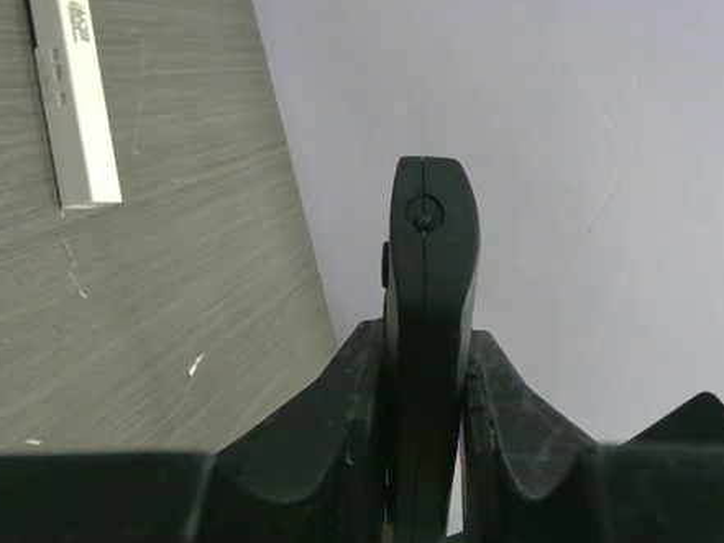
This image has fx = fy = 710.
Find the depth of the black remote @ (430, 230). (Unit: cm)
10.6 cm
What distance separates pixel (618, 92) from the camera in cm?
72.6 cm
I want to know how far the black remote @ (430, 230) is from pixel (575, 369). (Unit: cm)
76.4 cm
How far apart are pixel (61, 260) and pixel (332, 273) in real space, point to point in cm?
43.4 cm
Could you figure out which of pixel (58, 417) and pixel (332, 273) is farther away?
Pixel (332, 273)
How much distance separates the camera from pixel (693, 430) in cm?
22.3 cm
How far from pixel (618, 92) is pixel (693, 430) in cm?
58.2 cm
